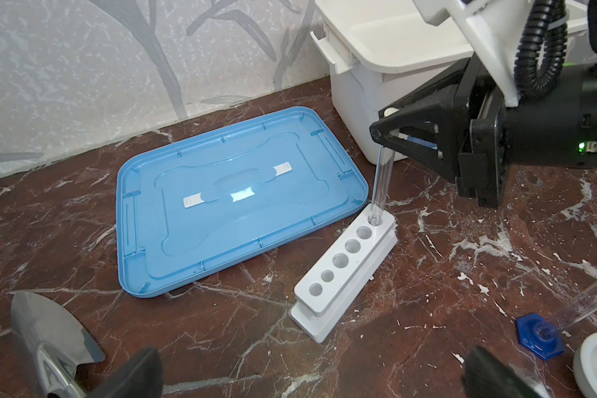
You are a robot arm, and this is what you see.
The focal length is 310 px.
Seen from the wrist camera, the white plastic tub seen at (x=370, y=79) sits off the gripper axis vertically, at 3.3cm up.
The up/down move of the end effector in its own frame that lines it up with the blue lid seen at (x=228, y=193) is 11.9cm down.
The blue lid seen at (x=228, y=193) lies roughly 38.4cm from the fingertips.
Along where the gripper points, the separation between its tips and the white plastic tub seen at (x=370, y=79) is 33.0cm.
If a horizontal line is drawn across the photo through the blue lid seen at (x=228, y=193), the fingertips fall below it.
